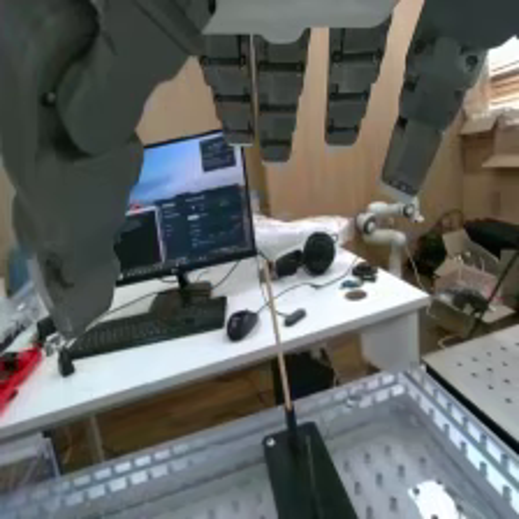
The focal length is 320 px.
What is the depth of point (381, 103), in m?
2.736
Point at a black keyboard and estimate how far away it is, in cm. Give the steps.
Pixel: (207, 316)
Endpoints: (73, 344), (224, 312)
Span in the image = √((224 - 73)² + (344 - 312)²) = 154 px
Physical span ≈ 43.0 cm
Distance = focal length × physical span / span in the image = 320 × 43.0 / 154 = 89.4 cm
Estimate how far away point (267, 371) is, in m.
2.074
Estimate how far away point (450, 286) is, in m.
2.227
